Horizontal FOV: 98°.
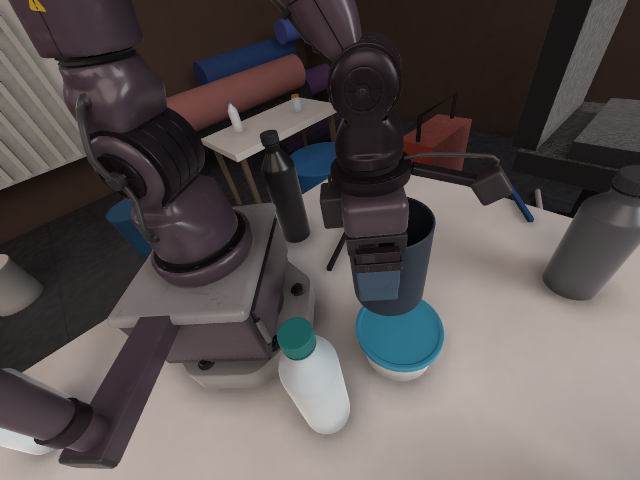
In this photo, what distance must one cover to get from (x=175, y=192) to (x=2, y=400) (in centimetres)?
19.0

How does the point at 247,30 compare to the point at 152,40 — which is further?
the point at 247,30

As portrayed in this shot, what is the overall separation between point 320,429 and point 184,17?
10.570ft

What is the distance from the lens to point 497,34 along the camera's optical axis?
190.8cm

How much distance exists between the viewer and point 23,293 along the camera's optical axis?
1631 millimetres

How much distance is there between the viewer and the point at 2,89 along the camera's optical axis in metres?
1.665

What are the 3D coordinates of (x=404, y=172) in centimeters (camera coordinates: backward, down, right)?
(-22.5, -5.4, 6.8)

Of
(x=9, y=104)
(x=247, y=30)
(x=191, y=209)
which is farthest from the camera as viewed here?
(x=247, y=30)

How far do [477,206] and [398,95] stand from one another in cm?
52.9

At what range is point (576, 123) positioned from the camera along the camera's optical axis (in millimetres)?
1088

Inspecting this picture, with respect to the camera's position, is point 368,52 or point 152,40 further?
point 152,40

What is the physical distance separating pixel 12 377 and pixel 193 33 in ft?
10.435

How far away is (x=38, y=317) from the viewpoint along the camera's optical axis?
157.6 centimetres

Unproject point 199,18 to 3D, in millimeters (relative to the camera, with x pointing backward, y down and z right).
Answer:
(-2498, -1976, -1075)

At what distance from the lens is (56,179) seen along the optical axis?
2.309 meters

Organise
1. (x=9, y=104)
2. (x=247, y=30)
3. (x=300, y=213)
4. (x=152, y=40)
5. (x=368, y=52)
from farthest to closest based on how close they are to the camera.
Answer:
(x=247, y=30)
(x=152, y=40)
(x=9, y=104)
(x=300, y=213)
(x=368, y=52)

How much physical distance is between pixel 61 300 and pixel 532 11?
3.337 metres

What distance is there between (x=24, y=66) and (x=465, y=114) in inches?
122.04

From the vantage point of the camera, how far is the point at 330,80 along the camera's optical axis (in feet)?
0.614

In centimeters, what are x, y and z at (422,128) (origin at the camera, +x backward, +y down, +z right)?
(-168.6, -67.1, 61.7)

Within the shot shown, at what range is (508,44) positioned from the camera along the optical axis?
1895 mm

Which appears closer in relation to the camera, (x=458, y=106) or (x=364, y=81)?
(x=364, y=81)

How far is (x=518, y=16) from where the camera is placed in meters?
1.784
